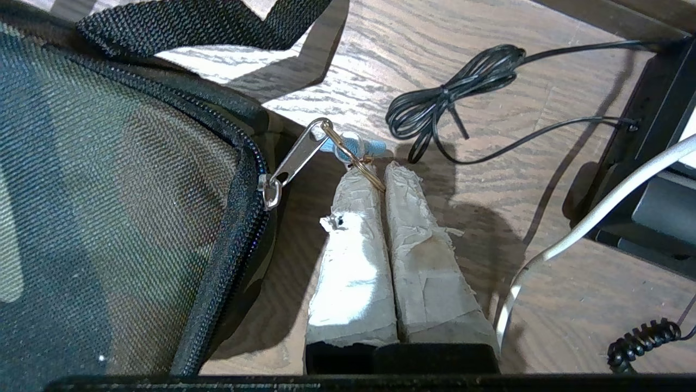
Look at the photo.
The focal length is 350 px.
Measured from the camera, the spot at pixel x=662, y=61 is 261 millimetres away.
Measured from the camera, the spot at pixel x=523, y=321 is 315 millimetres away.
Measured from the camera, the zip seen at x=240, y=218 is 121 millimetres away.
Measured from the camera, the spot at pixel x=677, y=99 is 231 millimetres away.
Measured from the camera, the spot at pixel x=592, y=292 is 313 millimetres away.
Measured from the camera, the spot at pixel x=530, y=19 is 280 millimetres away.
